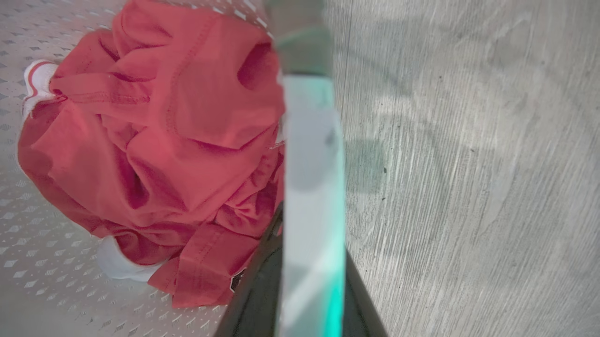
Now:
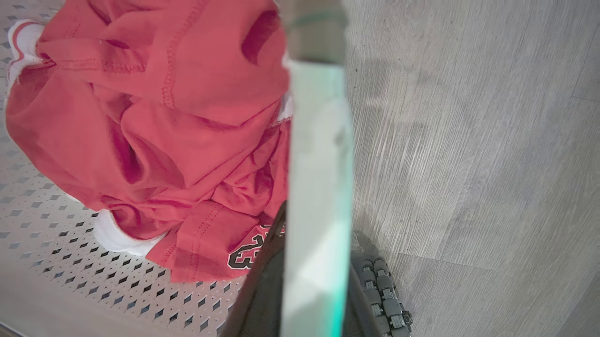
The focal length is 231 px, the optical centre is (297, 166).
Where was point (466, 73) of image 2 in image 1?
out of view
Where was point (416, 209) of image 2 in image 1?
out of view
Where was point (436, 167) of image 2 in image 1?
[539, 324]
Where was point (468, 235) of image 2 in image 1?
out of view
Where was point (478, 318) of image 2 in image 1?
out of view
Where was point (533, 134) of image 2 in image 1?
out of view
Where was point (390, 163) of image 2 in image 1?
[455, 317]
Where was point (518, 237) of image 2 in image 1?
out of view
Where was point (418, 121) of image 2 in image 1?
[509, 256]
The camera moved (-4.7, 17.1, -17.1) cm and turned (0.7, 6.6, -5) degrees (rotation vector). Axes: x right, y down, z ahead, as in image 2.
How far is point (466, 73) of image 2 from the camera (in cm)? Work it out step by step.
Match in image 1: out of view, so can't triangulate
Depth by eye ≈ 35.7 cm
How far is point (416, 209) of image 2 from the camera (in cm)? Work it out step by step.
Match in image 1: out of view, so can't triangulate
Depth by eye ≈ 41.7 cm
